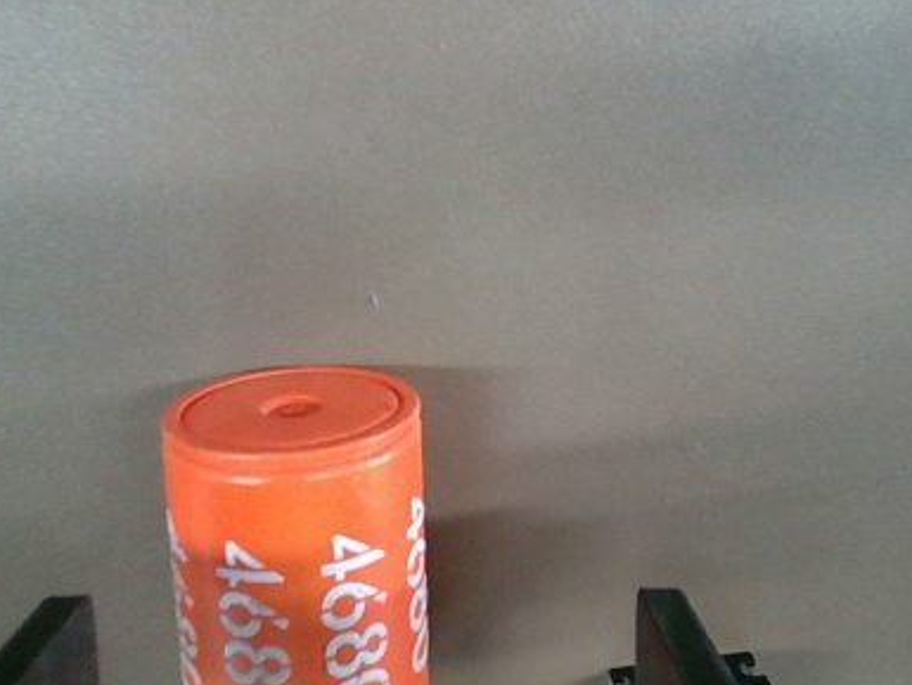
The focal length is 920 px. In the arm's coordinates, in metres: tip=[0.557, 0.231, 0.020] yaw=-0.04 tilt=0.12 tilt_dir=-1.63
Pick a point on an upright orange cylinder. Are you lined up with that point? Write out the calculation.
Upright orange cylinder: pixel (297, 598)
Where the gripper would land: (371, 613)
Error right in the image ≈ -0.010 m
Error up in the image ≈ 0.010 m
Image right, in the arm's axes = (cos(yaw), sin(yaw)) = (cos(-0.04), sin(-0.04)) = (0.999, -0.040)
Image up, in the arm's axes = (-sin(yaw), cos(yaw)) = (0.040, 0.999)
Move = error right · image right + error up · image up = -0.010 · (0.999, -0.040) + 0.010 · (0.040, 0.999) = (-0.010, 0.010) m
New position = tip + move = (0.557, 0.231) + (-0.010, 0.010) = (0.547, 0.241) m
Length of the move = √((-0.010)² + 0.010²) = 0.014 m
Lined up (within 0.02 m)? 0.014 < 0.02, so yes
